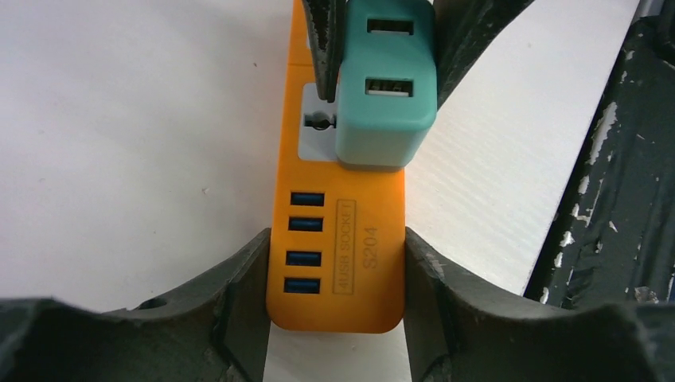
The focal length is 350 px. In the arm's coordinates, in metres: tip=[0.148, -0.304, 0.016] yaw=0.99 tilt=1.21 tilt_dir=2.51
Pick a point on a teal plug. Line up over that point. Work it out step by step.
Teal plug: pixel (388, 105)
Where the gripper would land: (338, 235)
Offset right in the image: about 0.005 m
Offset up in the image: about 0.020 m
Image right, in the arm's axes = (cos(yaw), sin(yaw)) = (cos(0.99), sin(0.99)) = (0.549, 0.836)
Image up, in the arm's axes = (-sin(yaw), cos(yaw)) = (-0.836, 0.549)
Move = offset right * image right + offset up * image up = 0.005 * (0.549, 0.836) + 0.020 * (-0.836, 0.549) = (-0.014, 0.015) m
Target = tip + move = (0.148, -0.304) + (-0.014, 0.015) = (0.134, -0.289) m
Distance to move = sqrt((-0.014)^2 + 0.015^2) = 0.021 m
Already lined up (within 0.02 m)? 0.021 >= 0.02, so no
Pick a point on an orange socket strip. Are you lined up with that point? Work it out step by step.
Orange socket strip: pixel (336, 276)
Where the gripper would land: (338, 235)
Offset right in the image: about -0.004 m
Offset up in the image: about -0.019 m
Image right, in the arm's axes = (cos(yaw), sin(yaw)) = (cos(0.99), sin(0.99)) = (0.549, 0.836)
Image up, in the arm's axes = (-sin(yaw), cos(yaw)) = (-0.836, 0.549)
Move = offset right * image right + offset up * image up = -0.004 * (0.549, 0.836) + (-0.019) * (-0.836, 0.549) = (0.014, -0.014) m
Target = tip + move = (0.148, -0.304) + (0.014, -0.014) = (0.162, -0.318) m
Distance to move = sqrt(0.014^2 + (-0.014)^2) = 0.01980 m
Lined up (within 0.02 m)? 0.01980 < 0.02, so yes
